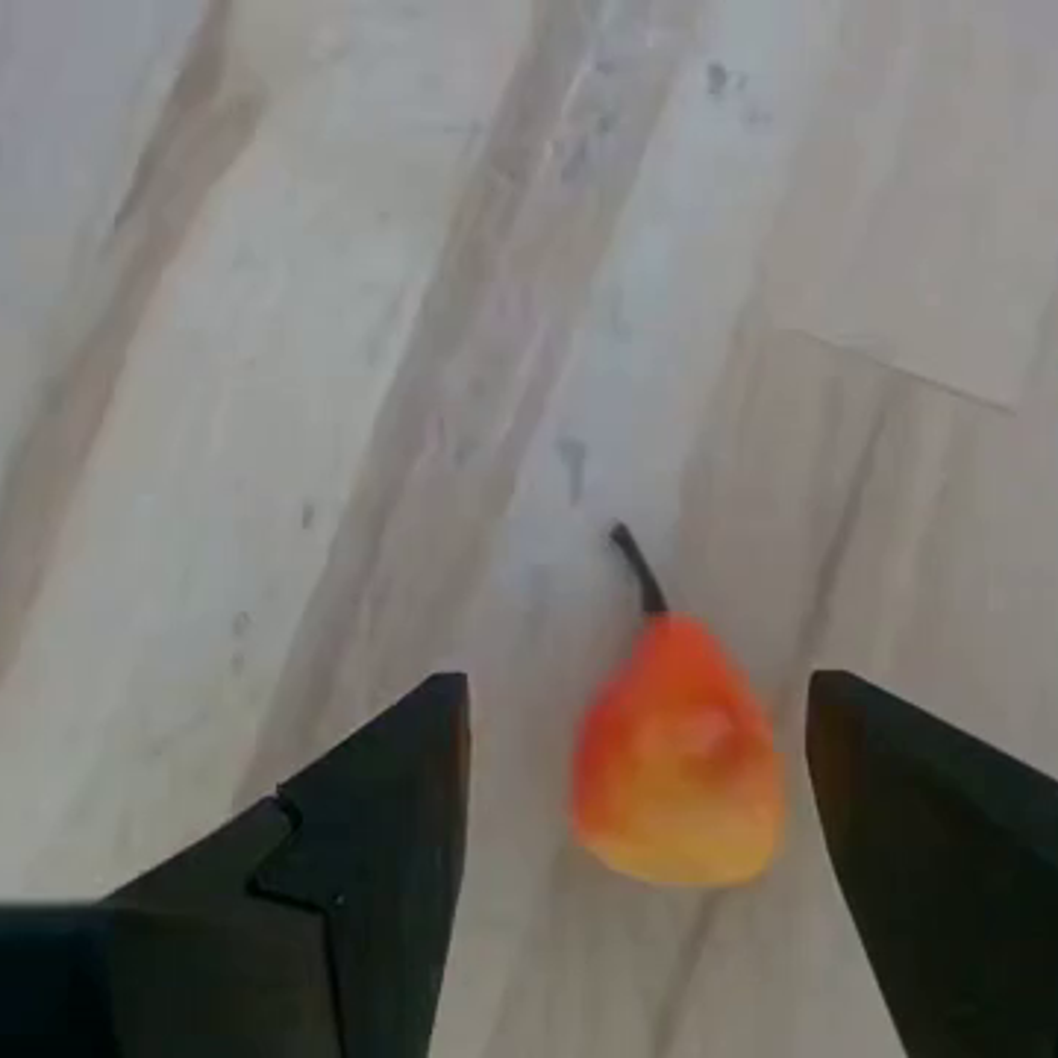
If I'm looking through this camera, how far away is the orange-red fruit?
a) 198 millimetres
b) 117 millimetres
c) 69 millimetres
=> b
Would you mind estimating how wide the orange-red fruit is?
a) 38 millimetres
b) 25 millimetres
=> b
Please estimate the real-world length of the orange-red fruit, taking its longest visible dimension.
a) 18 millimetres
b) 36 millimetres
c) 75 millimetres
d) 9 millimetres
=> b
